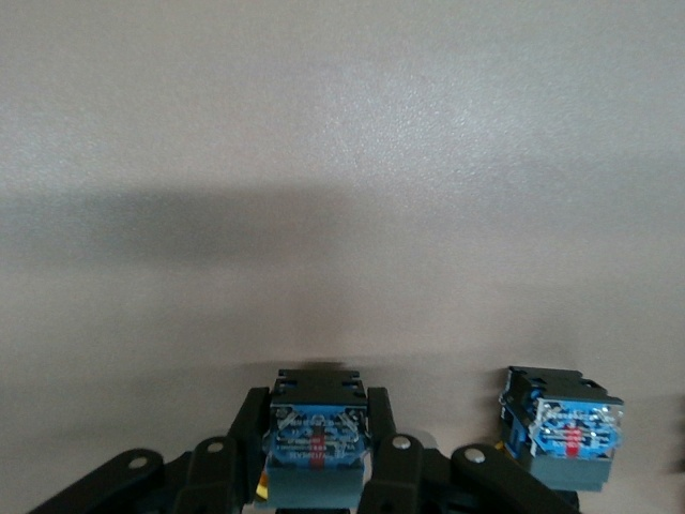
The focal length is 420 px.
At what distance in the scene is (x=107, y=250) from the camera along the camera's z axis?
157 mm

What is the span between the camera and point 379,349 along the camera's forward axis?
6.68 inches

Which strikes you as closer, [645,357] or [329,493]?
[329,493]

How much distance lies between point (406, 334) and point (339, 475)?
0.06 metres

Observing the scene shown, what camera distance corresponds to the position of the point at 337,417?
13.8 cm

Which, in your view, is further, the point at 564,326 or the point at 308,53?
the point at 564,326

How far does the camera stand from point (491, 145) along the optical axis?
155 mm

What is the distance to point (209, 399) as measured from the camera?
0.17 meters

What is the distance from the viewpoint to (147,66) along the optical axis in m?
0.14

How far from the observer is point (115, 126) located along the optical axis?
14.8cm

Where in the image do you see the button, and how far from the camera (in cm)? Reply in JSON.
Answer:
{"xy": [317, 435], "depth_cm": 13.8}

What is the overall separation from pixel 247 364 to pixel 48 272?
8.4 cm

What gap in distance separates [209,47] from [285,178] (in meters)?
0.05

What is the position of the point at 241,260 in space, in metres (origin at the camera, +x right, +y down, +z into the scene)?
(-0.040, 0.001, 0.160)

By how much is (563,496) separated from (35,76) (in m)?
0.25

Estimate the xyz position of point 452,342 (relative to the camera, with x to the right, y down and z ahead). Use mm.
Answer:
(44, 34, 170)

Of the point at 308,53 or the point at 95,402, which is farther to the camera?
the point at 95,402

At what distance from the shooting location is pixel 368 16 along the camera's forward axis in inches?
5.68
